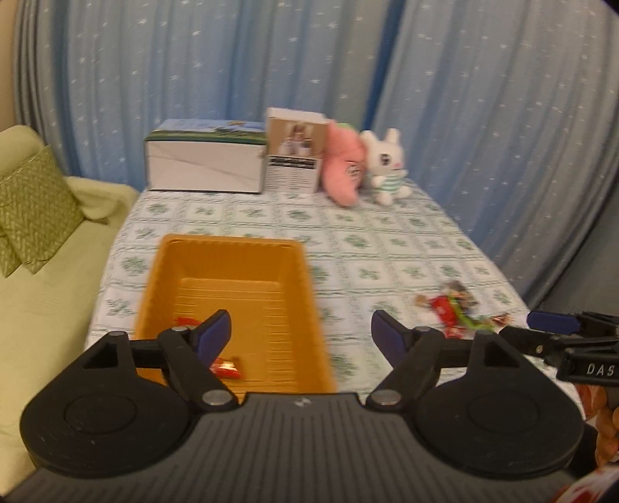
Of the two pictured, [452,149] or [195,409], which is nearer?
[195,409]

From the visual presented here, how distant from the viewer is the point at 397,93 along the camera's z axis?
75.7cm

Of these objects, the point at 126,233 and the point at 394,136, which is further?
the point at 394,136

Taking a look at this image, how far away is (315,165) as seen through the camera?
26.57 inches

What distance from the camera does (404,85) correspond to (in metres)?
0.740

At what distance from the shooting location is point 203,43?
0.714 m

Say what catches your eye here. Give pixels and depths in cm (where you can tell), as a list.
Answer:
- pink plush (344,166): 69.1 cm
- orange tray (232,248): 42.2 cm
- white rabbit plush (387,166): 67.6 cm
- green sofa (47,271)

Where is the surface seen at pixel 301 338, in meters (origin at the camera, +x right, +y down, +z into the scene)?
(0.000, 0.116, 0.345)

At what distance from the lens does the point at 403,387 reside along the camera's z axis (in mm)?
63

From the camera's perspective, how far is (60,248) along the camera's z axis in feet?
2.696

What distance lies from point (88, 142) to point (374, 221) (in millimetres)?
1190

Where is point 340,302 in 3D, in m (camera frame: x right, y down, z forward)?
(0.061, 0.091, 0.451)

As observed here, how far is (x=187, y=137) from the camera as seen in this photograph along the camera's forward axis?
56.9 cm

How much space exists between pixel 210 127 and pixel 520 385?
0.729m

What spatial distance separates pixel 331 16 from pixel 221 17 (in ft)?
1.122

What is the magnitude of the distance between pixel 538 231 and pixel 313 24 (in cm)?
124.7

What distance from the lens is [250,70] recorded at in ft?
2.688
